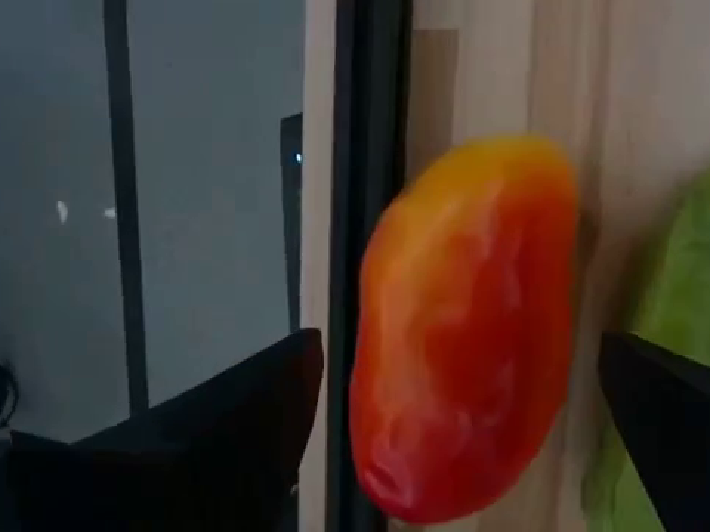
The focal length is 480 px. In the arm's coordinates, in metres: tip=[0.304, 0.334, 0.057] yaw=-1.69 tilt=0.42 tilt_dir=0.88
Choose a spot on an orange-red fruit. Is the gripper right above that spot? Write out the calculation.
Orange-red fruit: pixel (469, 265)
Spot straight below the gripper: (472, 354)
Offset right in the image ≈ 0.004 m
Offset up in the image ≈ 0.023 m
Image right, in the arm's axes = (cos(yaw), sin(yaw)) = (cos(-1.69), sin(-1.69)) = (-0.119, -0.993)
Image up, in the arm's axes = (-sin(yaw), cos(yaw)) = (0.993, -0.119)
Move = offset right * image right + offset up * image up = 0.004 * (-0.119, -0.993) + 0.023 * (0.993, -0.119) = (0.022, -0.007) m
New position = tip + move = (0.304, 0.334) + (0.022, -0.007) = (0.326, 0.327) m
Distance to move = sqrt(0.022^2 + (-0.007)^2) = 0.023 m
Lined up (within 0.02 m)? 0.023 >= 0.02, so no
